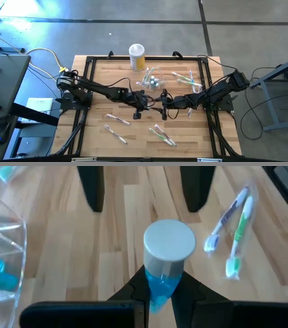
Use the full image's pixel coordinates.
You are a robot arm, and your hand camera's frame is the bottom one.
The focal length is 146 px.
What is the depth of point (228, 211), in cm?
26.2
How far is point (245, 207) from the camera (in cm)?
26.3
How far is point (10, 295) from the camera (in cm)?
18.8
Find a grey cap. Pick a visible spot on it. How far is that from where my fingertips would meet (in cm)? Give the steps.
Where the fingertips would meet: pixel (158, 273), depth ≈ 11.0 cm
Grey cap: pixel (167, 256), depth ≈ 5.8 cm
Forward = object depth - fingertip depth = 5.8 - 11.0 = -5.2 cm
Right of the fingertips ≈ -0.1 cm
Down from the fingertips ≈ -1.6 cm
Straight-line distance = √(forward² + right² + down²) = √((-5.2)² + (-0.1)² + (-1.6)²) = 5.4 cm
